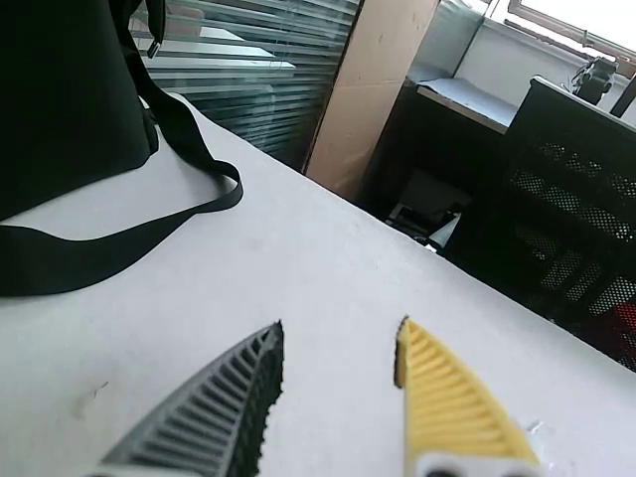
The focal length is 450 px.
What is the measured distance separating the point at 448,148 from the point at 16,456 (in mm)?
1739

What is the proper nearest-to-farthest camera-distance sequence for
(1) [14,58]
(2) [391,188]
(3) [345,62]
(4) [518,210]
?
(1) [14,58] < (4) [518,210] < (3) [345,62] < (2) [391,188]

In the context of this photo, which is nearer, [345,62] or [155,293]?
[155,293]

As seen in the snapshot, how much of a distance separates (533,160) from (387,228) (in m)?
0.20

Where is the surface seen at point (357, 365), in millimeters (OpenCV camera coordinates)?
(26, 86, 309)

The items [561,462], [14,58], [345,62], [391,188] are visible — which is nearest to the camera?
[14,58]

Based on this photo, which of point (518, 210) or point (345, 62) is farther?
point (345, 62)

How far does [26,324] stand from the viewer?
0.805 ft

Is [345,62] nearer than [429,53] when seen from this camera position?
Yes

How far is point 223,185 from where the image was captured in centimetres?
44.4

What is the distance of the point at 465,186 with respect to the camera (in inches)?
70.55

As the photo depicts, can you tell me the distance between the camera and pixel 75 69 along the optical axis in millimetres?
297

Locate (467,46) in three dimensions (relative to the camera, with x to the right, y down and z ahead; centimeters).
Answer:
(64.7, -84.5, 195.9)

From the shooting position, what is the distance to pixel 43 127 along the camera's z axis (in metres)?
0.30

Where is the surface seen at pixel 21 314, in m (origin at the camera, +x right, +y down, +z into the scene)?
(-0.165, 0.041, 0.249)

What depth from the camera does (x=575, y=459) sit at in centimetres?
30.8

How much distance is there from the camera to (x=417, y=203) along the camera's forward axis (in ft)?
6.39

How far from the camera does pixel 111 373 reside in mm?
240

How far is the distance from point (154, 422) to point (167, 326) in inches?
7.80

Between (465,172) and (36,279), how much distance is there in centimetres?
169.6

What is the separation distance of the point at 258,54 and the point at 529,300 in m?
0.65

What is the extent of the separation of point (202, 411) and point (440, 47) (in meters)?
1.78

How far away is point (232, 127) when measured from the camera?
0.93 m
